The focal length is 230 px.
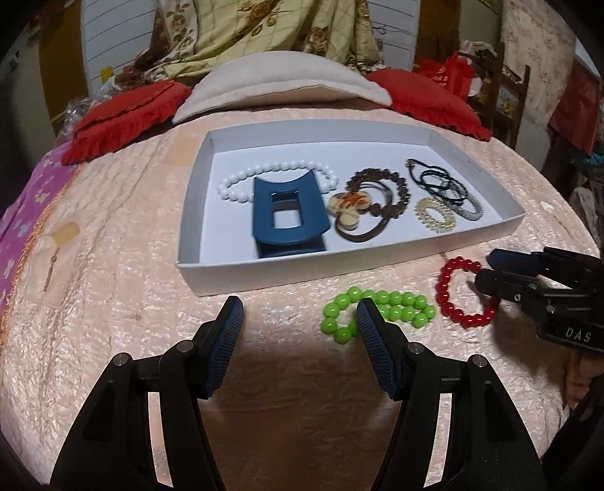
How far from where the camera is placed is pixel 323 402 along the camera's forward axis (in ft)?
0.33

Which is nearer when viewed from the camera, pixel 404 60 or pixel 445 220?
pixel 445 220

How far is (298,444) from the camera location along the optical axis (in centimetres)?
8.4

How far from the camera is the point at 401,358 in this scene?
0.233 ft

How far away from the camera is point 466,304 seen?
0.445 ft

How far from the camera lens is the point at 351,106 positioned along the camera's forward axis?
16.53 inches

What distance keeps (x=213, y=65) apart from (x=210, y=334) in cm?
91.5

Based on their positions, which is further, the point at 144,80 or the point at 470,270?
the point at 144,80

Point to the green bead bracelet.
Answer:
(394,313)

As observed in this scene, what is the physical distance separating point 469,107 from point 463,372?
2.228ft

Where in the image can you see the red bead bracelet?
(466, 291)

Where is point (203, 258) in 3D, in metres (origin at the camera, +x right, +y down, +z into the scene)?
(-0.069, 0.008, 0.159)

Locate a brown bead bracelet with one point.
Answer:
(393, 185)

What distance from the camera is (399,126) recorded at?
0.29 meters

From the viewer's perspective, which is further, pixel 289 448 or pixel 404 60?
pixel 404 60

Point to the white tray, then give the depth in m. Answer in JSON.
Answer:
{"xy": [196, 212], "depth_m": 0.173}

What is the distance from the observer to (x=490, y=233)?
166 mm

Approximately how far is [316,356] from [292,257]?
5.6 centimetres

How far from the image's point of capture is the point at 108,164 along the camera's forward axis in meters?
0.28

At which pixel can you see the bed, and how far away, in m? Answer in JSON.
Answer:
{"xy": [113, 227], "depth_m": 0.174}

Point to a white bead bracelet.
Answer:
[242, 181]

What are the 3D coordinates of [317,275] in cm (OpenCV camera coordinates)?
(1.2, 1.8, 14.6)

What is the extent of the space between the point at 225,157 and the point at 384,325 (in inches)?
9.86
